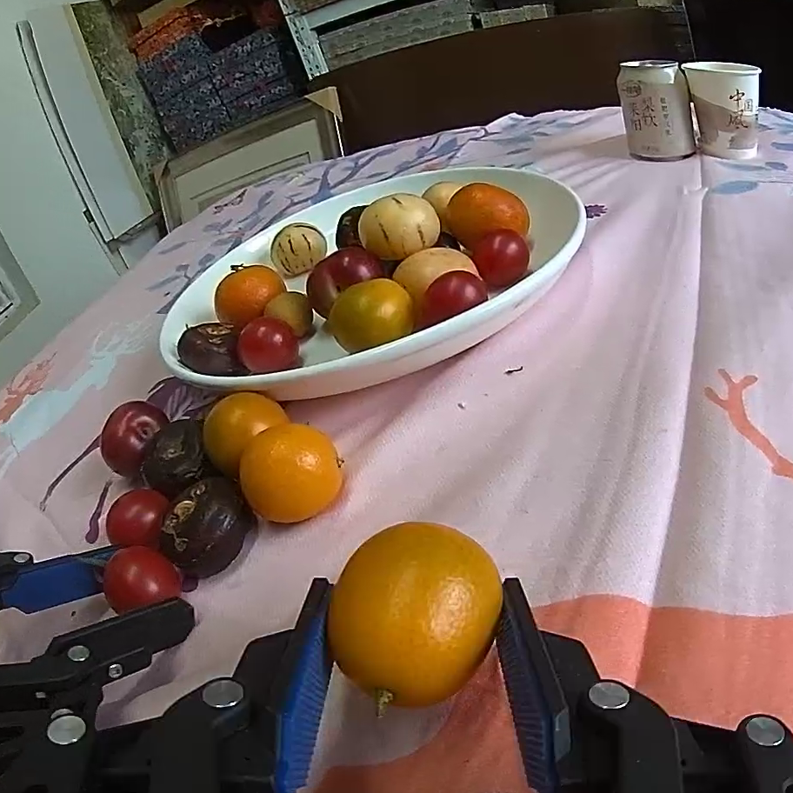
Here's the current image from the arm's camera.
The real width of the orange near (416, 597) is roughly 3.9 cm.
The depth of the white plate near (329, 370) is 20.2 cm.
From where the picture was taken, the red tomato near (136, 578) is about 16.6 cm away.
